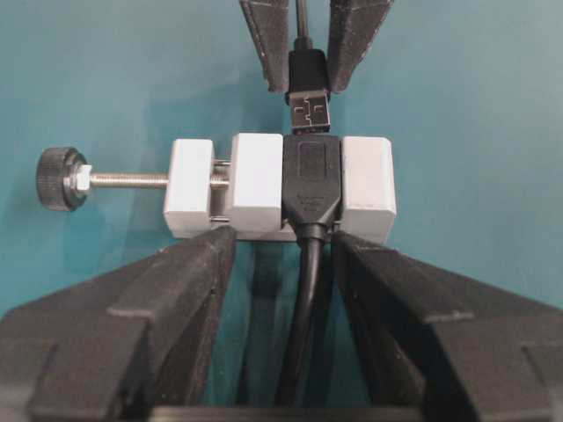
Q1. how far apart the black knurled knob @ (62,178) and the point at (183,296)
Answer in mm. A rough figure will do. Spell it out.
A1. Seventy-one millimetres

Q2. how far apart the point at (406,139) and the white rectangular block @ (365,186)
Answer in mm. A rough figure will do. Spell it out.
A2. Forty-eight millimetres

Q3. how far apart the point at (535,53) and the point at (363,265)
Answer in mm. A rough figure will do. Spell it out.
A3. One hundred thirty-seven millimetres

